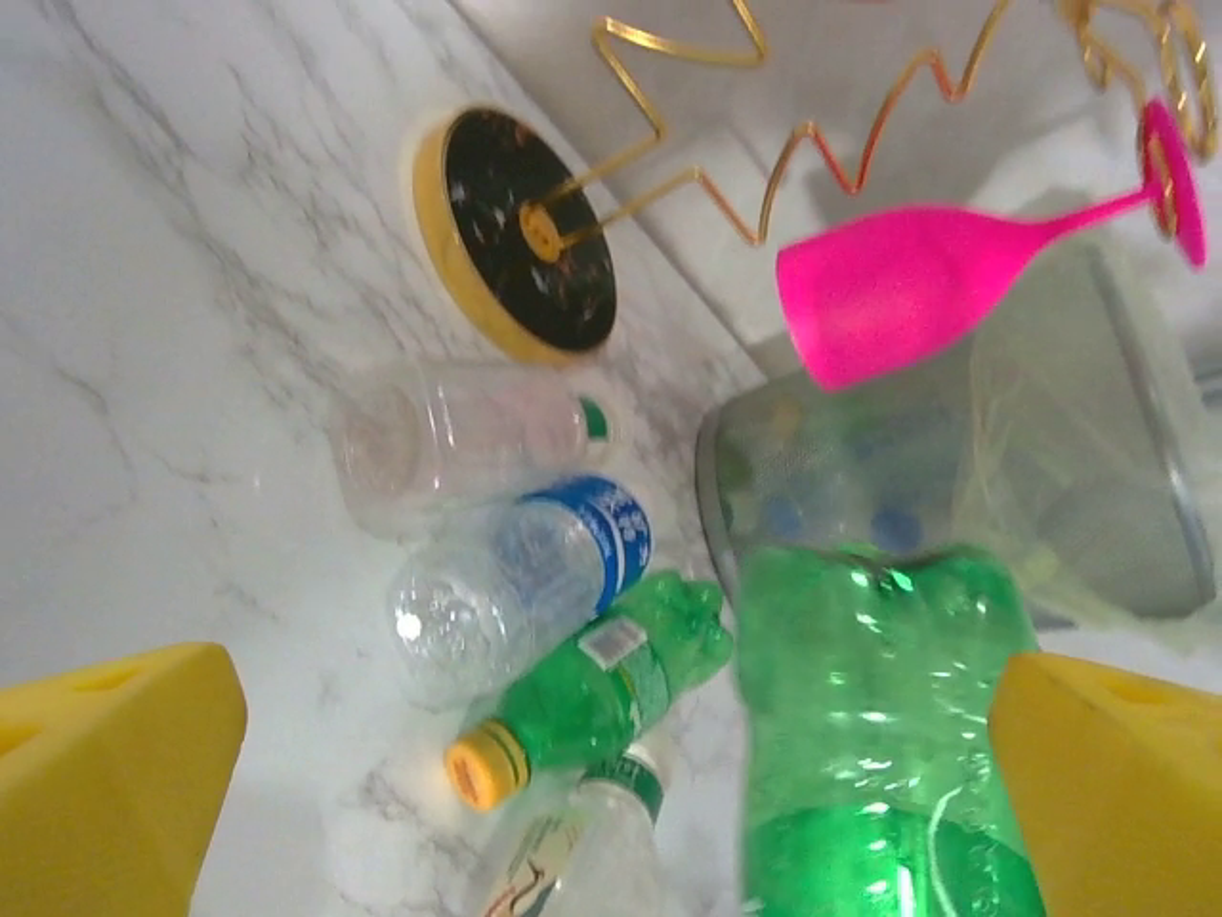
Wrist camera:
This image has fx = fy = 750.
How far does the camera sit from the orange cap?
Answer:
Looks like 28.9 cm.
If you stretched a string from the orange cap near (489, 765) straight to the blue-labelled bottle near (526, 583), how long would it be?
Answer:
7.3 cm or so.
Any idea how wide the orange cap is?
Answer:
Something like 3.2 cm.
